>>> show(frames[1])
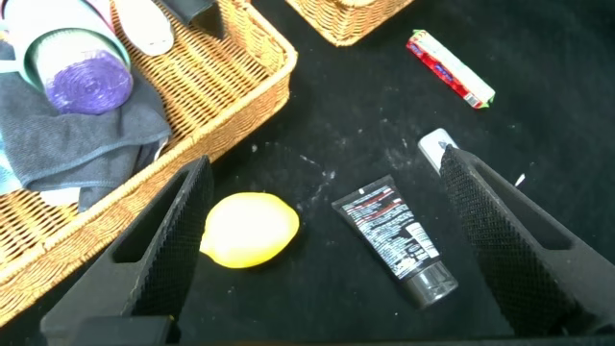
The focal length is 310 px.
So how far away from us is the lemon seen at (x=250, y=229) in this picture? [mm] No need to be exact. 260 millimetres
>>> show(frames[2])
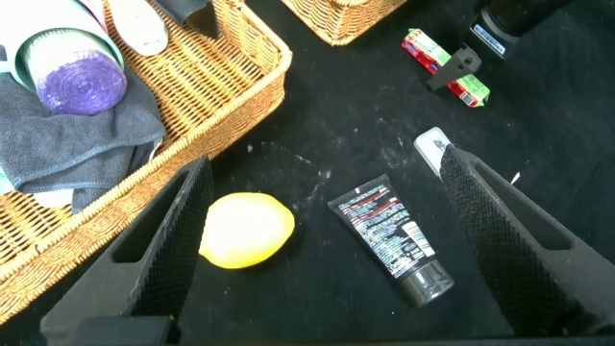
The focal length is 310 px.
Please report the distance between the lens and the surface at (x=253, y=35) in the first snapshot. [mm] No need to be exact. 340 millimetres
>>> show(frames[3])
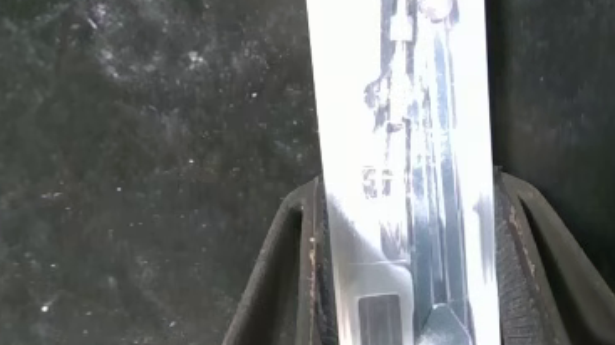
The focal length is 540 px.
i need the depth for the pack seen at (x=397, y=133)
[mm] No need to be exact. 113 millimetres
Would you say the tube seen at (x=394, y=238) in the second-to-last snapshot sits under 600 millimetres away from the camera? Yes
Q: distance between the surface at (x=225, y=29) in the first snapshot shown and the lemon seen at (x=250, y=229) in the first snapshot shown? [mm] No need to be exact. 250 millimetres
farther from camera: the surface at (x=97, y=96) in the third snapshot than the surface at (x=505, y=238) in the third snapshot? Yes
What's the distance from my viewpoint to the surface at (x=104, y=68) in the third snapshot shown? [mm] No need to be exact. 132 millimetres
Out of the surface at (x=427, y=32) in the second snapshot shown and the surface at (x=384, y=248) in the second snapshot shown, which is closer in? The surface at (x=384, y=248) in the second snapshot shown
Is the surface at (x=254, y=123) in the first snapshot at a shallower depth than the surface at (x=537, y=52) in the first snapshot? Yes
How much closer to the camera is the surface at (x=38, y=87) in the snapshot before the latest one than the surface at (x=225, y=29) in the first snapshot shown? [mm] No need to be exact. 134 millimetres
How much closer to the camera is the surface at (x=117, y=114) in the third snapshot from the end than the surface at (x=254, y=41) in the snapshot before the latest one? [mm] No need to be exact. 59 millimetres
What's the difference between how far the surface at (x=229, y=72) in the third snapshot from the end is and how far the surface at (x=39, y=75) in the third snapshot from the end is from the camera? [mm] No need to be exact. 114 millimetres
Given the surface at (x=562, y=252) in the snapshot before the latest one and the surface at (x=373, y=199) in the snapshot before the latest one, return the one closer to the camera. The surface at (x=562, y=252) in the snapshot before the latest one
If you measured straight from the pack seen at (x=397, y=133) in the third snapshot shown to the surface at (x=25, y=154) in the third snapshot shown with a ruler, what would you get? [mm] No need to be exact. 88 millimetres
